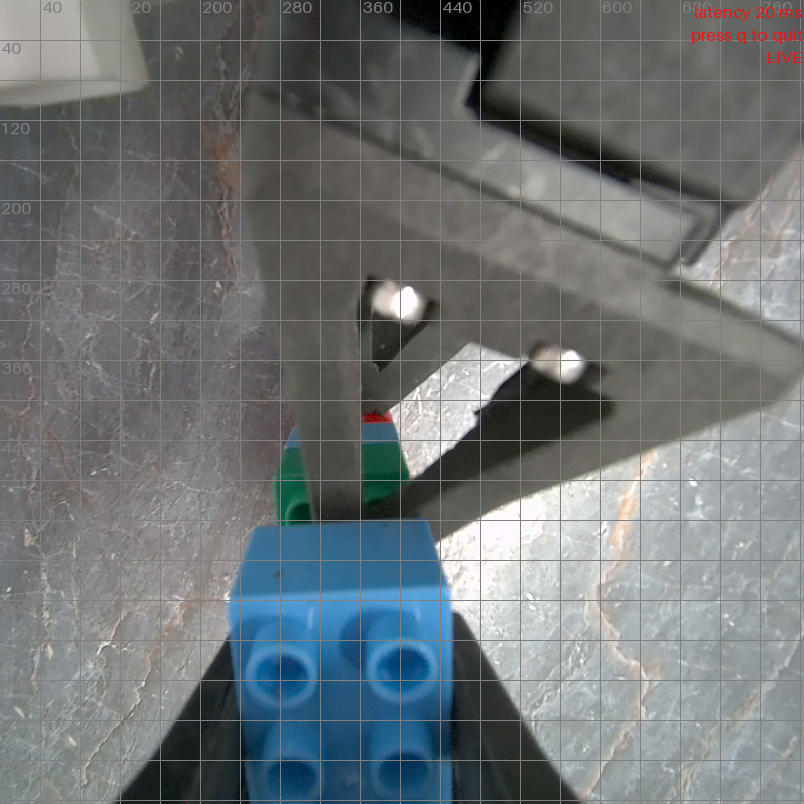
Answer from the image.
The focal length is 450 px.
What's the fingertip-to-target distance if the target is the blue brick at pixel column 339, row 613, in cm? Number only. 3.3
